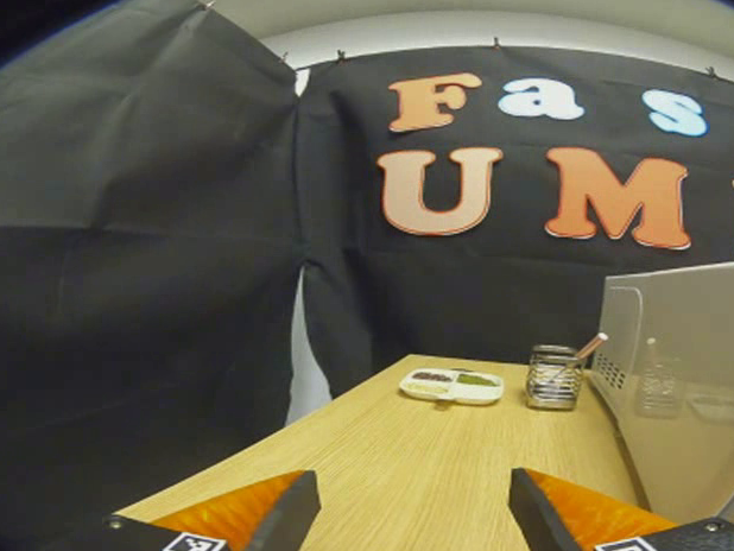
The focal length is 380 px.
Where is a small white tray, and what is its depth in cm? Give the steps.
Position in the image: (454, 384)
Endpoints: (400, 381), (503, 391)
Size in pixels = √((503 − 400)² + (391 − 381)²) = 103 px
True size ≈ 16.6 cm
Depth = focal length × true size / size in pixels = 380 × 16.6 / 103 = 61.2 cm
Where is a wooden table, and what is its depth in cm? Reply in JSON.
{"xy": [419, 525], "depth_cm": 26.0}
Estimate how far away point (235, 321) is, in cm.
86.4
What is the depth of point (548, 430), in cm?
45.3
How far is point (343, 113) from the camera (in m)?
0.993
